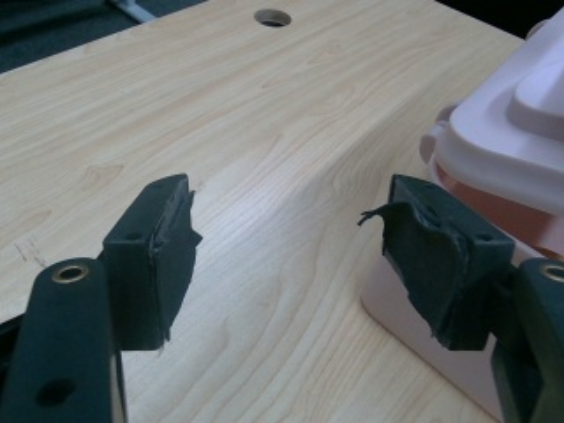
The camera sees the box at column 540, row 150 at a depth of 15.6 centimetres.
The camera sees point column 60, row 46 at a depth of 144.1 centimetres.
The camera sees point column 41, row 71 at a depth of 37.0 centimetres.
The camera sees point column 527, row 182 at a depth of 15.2 centimetres.
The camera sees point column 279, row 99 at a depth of 39.3 centimetres.
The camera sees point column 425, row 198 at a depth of 9.7 centimetres.
